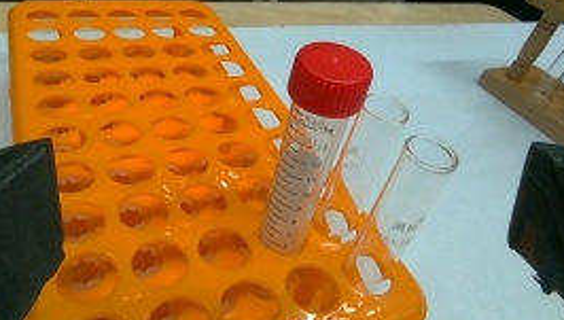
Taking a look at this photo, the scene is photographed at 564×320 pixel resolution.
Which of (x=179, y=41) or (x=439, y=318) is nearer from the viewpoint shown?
(x=439, y=318)

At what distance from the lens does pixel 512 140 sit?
355 millimetres

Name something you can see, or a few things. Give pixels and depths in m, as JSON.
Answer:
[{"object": "red-capped tube", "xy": [316, 145], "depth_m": 0.131}, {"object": "orange rack", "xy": [155, 183], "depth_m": 0.173}]

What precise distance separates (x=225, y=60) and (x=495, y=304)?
184 millimetres

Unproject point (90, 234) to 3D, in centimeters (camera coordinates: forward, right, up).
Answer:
(15.9, -6.8, -2.6)

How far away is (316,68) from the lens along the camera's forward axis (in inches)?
4.62

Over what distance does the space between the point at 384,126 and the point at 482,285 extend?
14.1cm

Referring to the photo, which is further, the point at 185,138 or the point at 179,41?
the point at 179,41

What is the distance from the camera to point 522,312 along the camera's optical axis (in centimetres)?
23.3

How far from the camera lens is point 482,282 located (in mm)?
241

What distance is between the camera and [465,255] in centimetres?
25.3

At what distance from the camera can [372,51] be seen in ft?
1.380

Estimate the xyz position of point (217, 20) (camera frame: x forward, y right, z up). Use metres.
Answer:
(0.293, -0.042, 0.091)

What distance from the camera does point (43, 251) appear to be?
0.078m

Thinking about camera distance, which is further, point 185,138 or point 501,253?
point 501,253

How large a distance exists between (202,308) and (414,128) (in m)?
0.240

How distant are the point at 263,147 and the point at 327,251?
59mm

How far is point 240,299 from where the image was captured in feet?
0.492
